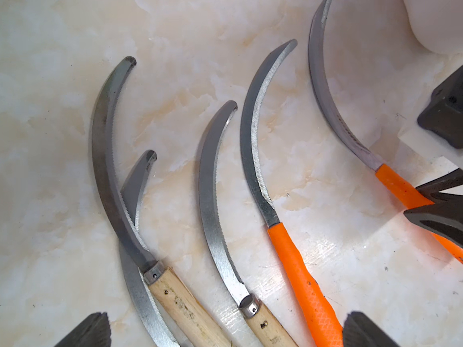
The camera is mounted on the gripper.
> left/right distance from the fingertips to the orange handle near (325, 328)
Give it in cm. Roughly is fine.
9 cm right
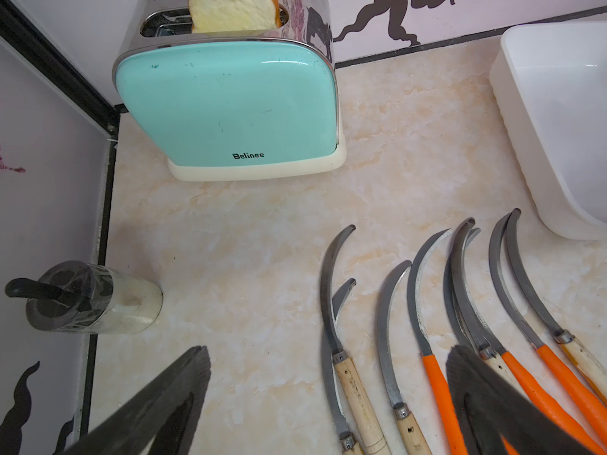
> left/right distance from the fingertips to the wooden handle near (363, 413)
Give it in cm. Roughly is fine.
4 cm right
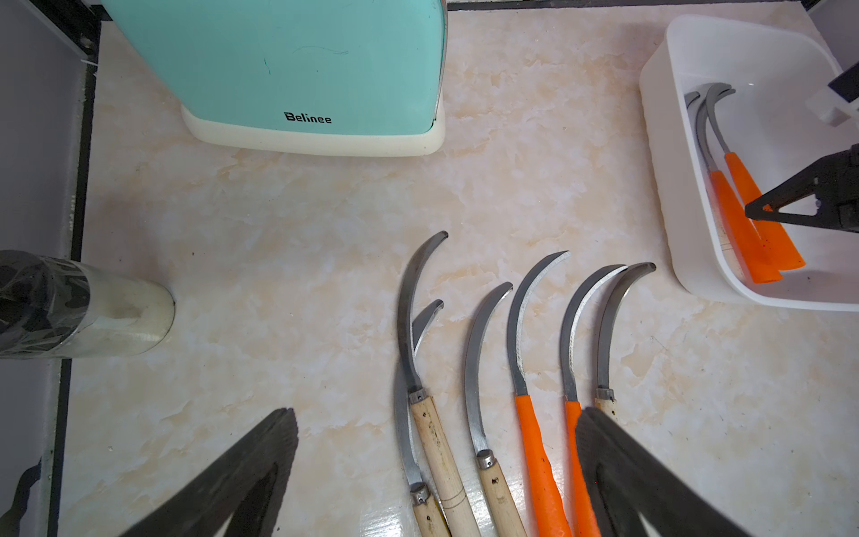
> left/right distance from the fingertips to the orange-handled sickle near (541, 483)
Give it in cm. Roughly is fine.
10 cm right
